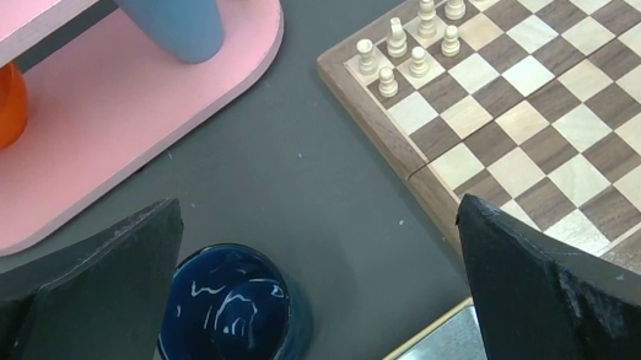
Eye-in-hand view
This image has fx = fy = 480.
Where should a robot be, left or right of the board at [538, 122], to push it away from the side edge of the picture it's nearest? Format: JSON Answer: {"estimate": "right"}
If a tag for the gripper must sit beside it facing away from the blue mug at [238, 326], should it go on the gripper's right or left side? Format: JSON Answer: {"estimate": "right"}
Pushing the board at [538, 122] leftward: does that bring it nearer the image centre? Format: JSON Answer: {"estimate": "yes"}
